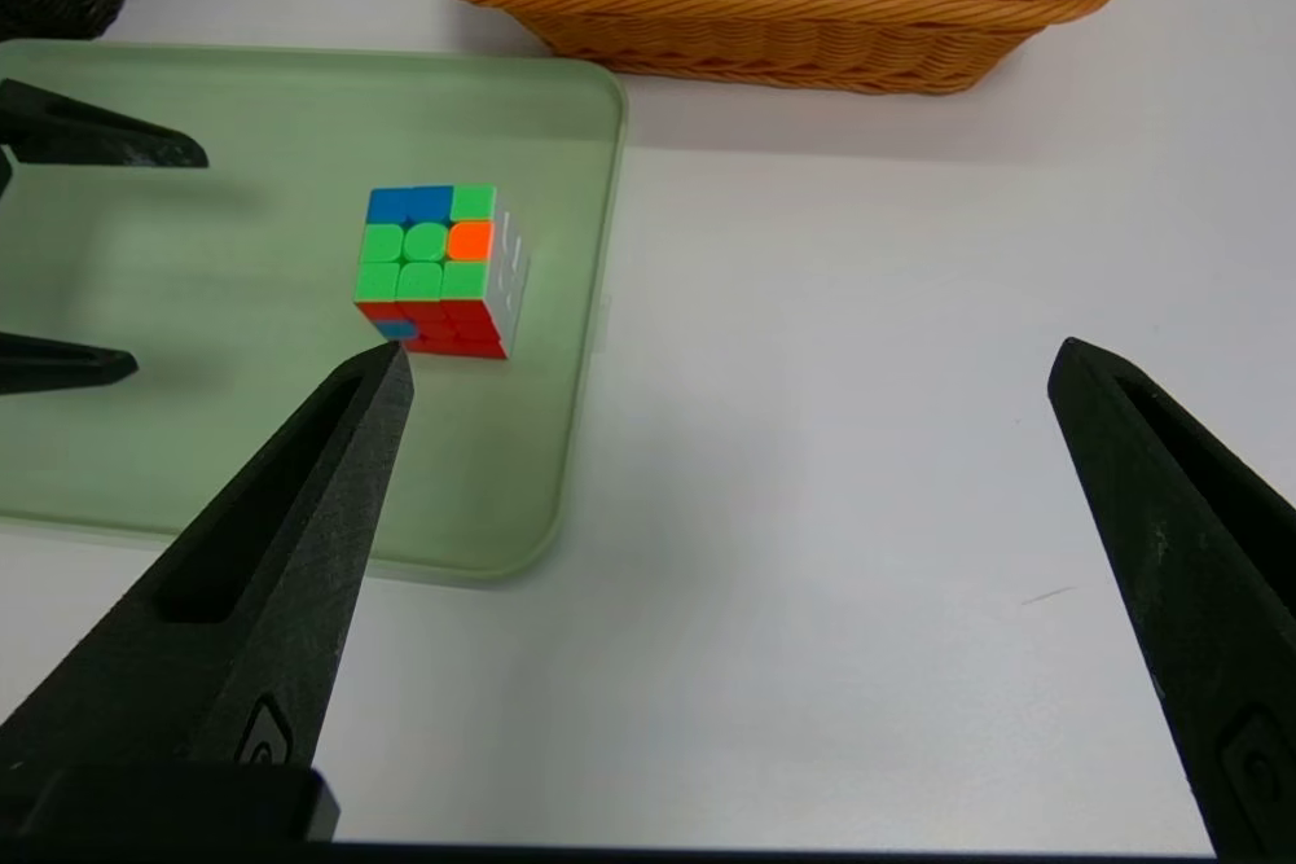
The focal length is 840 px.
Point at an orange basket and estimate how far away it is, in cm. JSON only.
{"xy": [922, 4], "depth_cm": 34.0}
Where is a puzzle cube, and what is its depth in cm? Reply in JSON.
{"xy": [444, 259], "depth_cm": 34.7}
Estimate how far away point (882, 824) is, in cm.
30.9
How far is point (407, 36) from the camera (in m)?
0.468
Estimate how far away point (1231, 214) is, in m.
0.394
